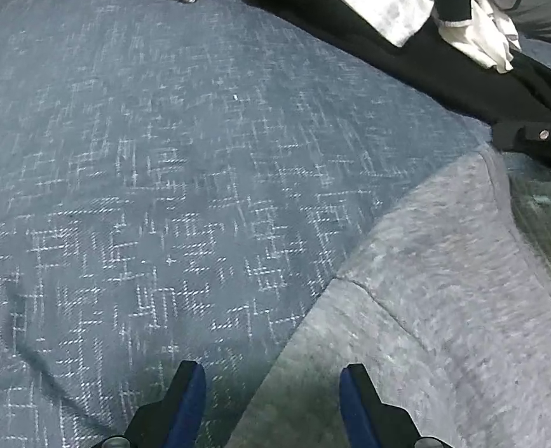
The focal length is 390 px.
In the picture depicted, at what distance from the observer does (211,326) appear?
0.526ft

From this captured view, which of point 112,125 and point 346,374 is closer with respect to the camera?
point 346,374

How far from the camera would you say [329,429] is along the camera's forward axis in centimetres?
12.0

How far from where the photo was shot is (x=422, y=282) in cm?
17.5

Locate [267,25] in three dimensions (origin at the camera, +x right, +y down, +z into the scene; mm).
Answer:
(-7, -195, 349)

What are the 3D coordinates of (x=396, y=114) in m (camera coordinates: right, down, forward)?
(0.094, -0.087, 0.290)

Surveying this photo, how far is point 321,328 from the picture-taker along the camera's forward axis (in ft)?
0.457

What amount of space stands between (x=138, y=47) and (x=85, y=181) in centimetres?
15.6

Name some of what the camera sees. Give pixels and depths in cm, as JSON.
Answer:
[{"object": "bedspread", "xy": [66, 189], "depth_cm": 19.0}, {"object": "grey sweatshirt", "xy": [491, 342], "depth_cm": 17.4}]

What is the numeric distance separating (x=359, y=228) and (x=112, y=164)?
14.1 centimetres

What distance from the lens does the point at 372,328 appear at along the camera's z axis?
5.56 inches

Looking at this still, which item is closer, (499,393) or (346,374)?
(346,374)

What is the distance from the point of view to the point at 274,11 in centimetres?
36.8

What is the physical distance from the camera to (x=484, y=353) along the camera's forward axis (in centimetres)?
16.9

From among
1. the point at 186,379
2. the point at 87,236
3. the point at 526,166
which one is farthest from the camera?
the point at 526,166

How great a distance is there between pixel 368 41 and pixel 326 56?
53mm

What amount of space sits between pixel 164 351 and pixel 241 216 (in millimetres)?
79

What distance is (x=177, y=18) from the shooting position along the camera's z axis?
331 millimetres
